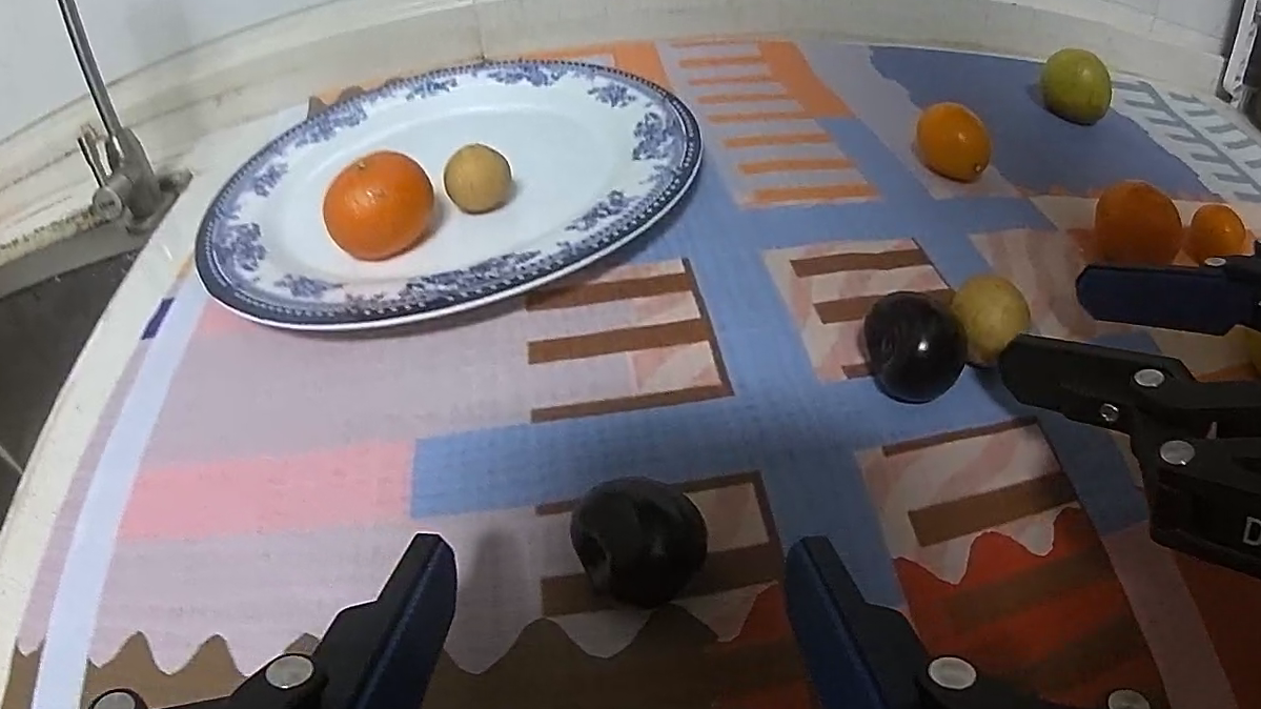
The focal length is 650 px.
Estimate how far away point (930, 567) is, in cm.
13.2
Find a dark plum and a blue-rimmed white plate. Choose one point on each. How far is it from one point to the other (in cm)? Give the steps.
Dark plum: pixel (637, 540), depth ≈ 12.0 cm
Blue-rimmed white plate: pixel (657, 171), depth ≈ 23.0 cm
Gap in the image plane ≈ 10.8 cm
Depth gap = 23.0 - 12.0 = 11.0 cm
Straight-line distance = √(gap in the image plane² + depth gap²) = √(10.8² + 11.0²) = 15.4 cm
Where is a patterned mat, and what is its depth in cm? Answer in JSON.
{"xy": [290, 477], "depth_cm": 16.0}
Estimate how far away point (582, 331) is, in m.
0.190
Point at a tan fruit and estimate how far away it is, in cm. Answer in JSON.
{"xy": [475, 180], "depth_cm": 22.2}
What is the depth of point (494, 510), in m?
0.150
